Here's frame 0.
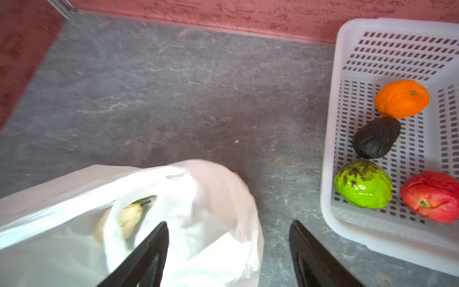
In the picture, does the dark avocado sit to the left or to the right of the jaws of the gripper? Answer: right
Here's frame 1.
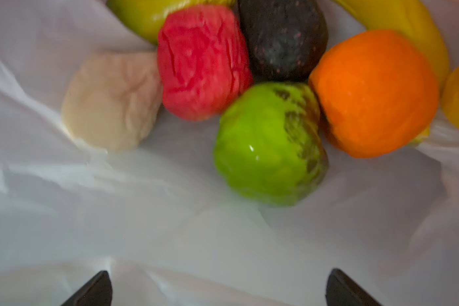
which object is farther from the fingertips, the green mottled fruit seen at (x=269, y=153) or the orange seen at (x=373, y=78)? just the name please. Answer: orange
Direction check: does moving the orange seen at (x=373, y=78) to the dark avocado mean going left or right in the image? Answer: left
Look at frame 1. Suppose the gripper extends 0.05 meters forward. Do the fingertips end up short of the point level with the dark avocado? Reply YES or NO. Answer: YES
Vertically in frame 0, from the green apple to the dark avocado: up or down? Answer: up
